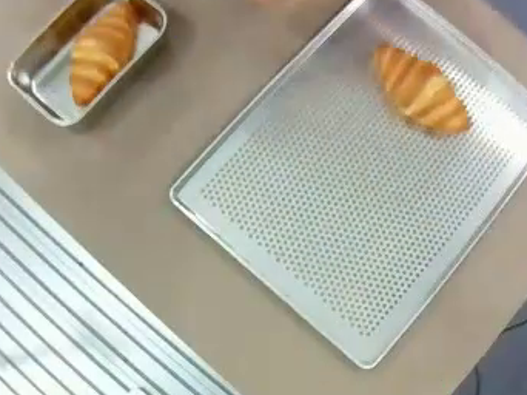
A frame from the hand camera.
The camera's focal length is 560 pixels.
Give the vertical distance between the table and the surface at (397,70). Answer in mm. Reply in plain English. The surface at (397,70) is 35mm above the table.
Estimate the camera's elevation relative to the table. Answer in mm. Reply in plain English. The lens's height over the table is 631mm.
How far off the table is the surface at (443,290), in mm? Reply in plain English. Relative to the table, the height of the surface at (443,290) is 0mm.
